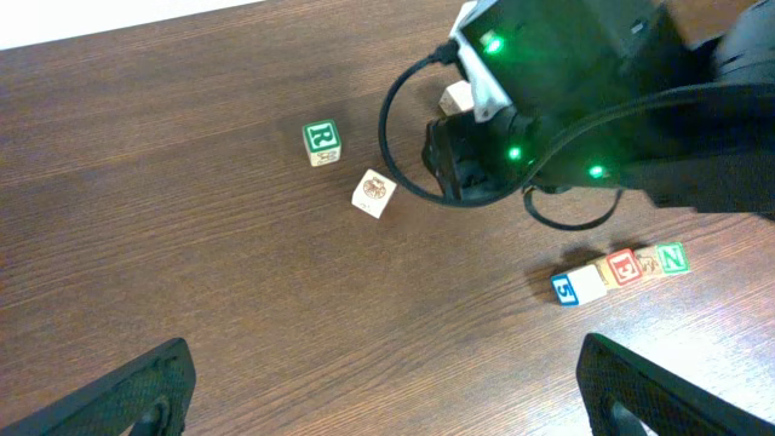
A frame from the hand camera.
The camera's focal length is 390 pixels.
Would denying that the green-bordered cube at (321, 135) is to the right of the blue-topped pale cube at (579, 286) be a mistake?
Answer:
No
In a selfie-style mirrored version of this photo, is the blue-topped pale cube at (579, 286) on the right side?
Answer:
No
